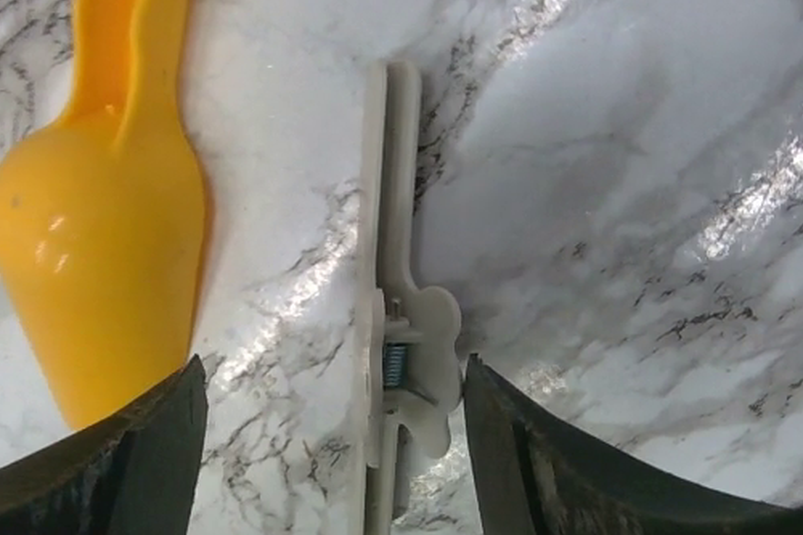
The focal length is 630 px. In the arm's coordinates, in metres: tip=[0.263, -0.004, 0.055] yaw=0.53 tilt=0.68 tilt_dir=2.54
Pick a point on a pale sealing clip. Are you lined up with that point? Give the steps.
Pale sealing clip: pixel (408, 323)
Spot straight below the gripper: (372, 344)
Error right in the image ≈ 0.010 m
Error up in the image ≈ 0.005 m
Image right, in the arm's axes = (cos(yaw), sin(yaw)) = (cos(0.53), sin(0.53)) = (0.863, 0.506)
Image up, in the arm's axes = (-sin(yaw), cos(yaw)) = (-0.506, 0.863)
Move = error right × image right + error up × image up = 0.010 × (0.863, 0.506) + 0.005 × (-0.506, 0.863) = (0.006, 0.009) m
New position = tip + move = (0.263, -0.004) + (0.006, 0.009) = (0.269, 0.005) m
Length of the move = √(0.006² + 0.009²) = 0.011 m
Lined up (within 0.02 m)? 0.011 < 0.02, so yes
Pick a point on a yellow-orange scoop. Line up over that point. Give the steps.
Yellow-orange scoop: pixel (97, 198)
Spot straight below the gripper: (372, 344)
Error right in the image ≈ -0.066 m
Error up in the image ≈ 0.041 m
Image right, in the arm's axes = (cos(yaw), sin(yaw)) = (cos(0.53), sin(0.53)) = (0.863, 0.506)
Image up, in the arm's axes = (-sin(yaw), cos(yaw)) = (-0.506, 0.863)
Move = error right × image right + error up × image up = -0.066 × (0.863, 0.506) + 0.041 × (-0.506, 0.863) = (-0.078, 0.002) m
New position = tip + move = (0.263, -0.004) + (-0.078, 0.002) = (0.185, -0.002) m
Length of the move = √((-0.078)² + 0.002²) = 0.078 m
Lined up before moving (within 0.02 m)? 0.078 ≥ 0.02, so no
